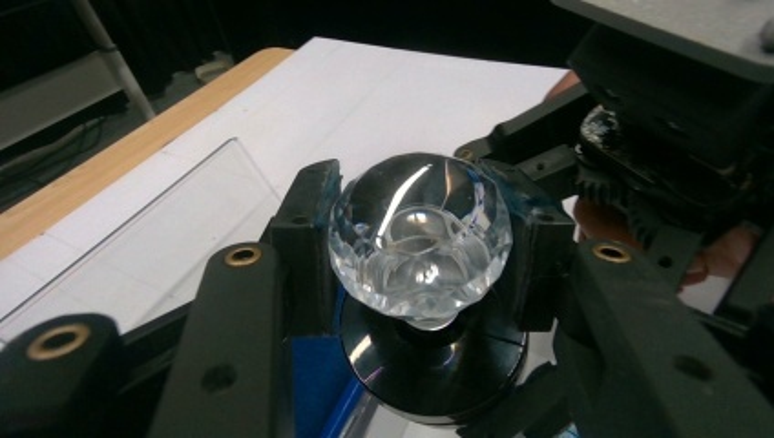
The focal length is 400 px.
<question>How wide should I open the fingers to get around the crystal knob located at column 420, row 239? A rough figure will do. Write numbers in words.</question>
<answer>Four centimetres.</answer>
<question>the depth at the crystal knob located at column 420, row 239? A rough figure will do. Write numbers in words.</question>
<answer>Nine centimetres.</answer>
